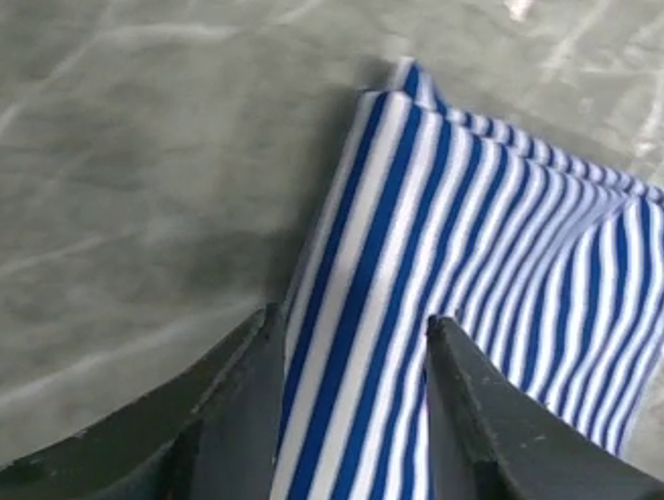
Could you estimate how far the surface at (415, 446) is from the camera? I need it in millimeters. Close to 226 mm.
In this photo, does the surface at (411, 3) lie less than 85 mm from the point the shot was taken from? Nope.
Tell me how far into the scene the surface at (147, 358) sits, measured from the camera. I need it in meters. Looks like 0.193 m.
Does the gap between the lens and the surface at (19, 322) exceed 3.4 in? Yep.
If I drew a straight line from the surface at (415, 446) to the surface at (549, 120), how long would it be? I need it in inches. ~4.3 in
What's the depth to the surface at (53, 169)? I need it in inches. I'd estimate 6.4 in.
